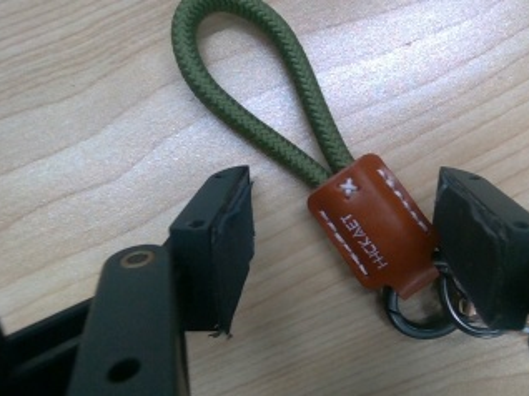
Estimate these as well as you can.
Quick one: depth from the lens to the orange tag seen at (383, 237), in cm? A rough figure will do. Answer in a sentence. In camera coordinates, the orange tag seen at (383, 237) has a depth of 10 cm.
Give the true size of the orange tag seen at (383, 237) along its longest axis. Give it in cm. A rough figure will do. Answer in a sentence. The overall length of the orange tag seen at (383, 237) works out to 4 cm.
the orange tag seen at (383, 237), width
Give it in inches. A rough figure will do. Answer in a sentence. The orange tag seen at (383, 237) is roughly 1 in across.
